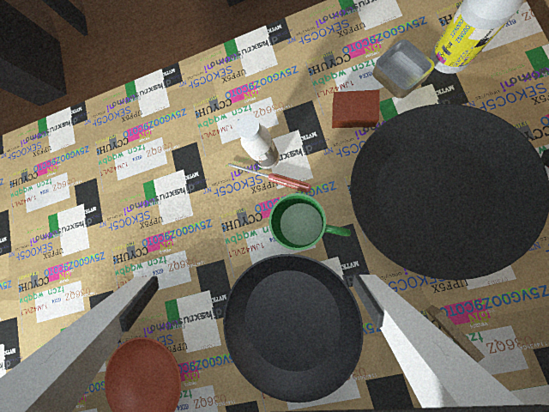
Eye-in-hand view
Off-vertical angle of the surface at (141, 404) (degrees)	58
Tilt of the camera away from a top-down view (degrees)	12
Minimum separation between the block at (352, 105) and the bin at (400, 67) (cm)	2.4
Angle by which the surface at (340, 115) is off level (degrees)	0
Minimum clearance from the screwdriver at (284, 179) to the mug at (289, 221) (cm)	1.5
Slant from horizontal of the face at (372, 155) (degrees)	34
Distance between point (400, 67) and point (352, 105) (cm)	11.0
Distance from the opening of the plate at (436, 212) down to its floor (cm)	2.8
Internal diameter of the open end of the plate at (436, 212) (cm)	24.8
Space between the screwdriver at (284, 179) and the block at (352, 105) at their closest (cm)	10.4
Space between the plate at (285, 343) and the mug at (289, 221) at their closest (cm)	1.0
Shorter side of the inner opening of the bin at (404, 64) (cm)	5.4
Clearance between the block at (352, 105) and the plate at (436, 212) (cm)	1.1
